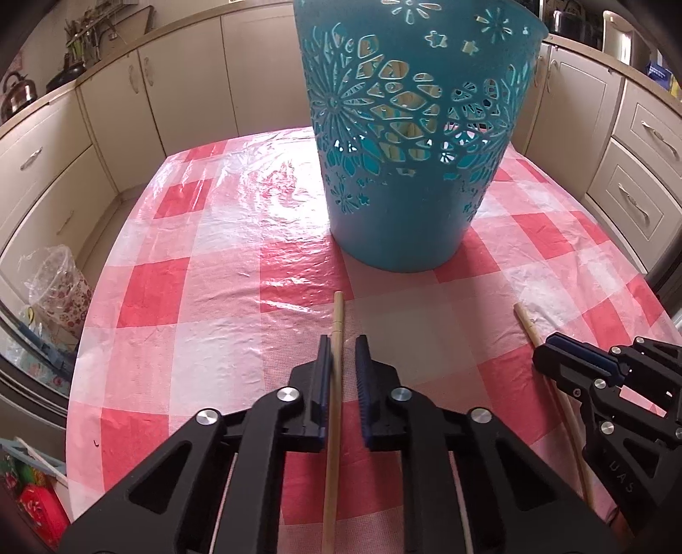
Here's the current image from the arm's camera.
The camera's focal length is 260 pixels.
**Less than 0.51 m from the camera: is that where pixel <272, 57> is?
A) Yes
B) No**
B)

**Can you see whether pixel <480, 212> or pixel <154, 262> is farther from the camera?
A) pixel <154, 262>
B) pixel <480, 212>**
B)

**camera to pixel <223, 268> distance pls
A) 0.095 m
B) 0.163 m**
B)

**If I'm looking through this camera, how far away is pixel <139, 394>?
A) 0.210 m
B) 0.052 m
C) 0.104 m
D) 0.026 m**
C)

